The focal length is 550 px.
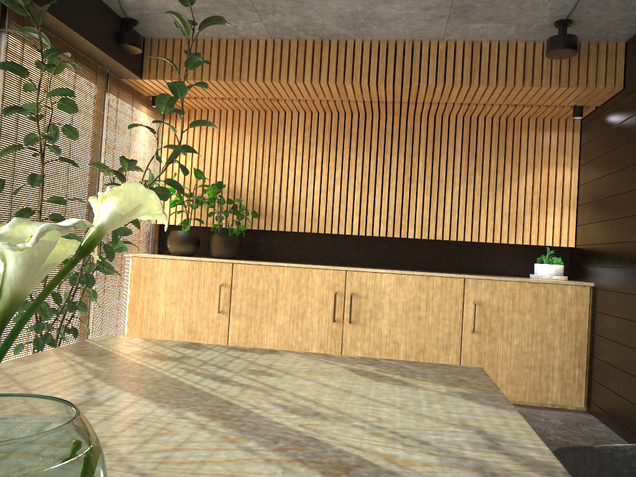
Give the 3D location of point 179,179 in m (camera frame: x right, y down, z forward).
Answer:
(-1.70, -0.72, 6.73)

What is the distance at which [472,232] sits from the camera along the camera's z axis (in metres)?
6.29

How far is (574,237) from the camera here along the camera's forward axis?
610 cm

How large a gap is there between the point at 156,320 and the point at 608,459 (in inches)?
203

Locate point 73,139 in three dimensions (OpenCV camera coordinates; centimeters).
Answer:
(-179, -73, 404)

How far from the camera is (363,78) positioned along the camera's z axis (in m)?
5.33

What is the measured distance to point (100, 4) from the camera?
15.8 ft

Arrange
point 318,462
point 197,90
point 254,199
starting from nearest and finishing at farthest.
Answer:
point 318,462
point 197,90
point 254,199

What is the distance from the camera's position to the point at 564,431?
4735mm

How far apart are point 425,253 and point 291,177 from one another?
5.98 feet

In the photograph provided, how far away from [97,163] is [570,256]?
5.10 meters

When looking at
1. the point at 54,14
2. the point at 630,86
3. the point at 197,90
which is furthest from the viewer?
the point at 197,90

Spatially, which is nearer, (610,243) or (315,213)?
(610,243)

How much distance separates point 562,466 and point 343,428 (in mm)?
541

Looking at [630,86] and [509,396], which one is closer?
[630,86]

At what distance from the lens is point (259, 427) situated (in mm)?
1445

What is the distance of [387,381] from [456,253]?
4590 mm

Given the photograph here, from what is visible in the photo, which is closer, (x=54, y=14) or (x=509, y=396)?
(x=54, y=14)

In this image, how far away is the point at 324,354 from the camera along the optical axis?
255 cm

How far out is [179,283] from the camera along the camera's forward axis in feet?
19.9

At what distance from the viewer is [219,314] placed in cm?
598

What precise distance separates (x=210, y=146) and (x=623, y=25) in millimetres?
4440

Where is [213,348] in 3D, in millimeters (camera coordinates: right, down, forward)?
(-478, 507, 2533)
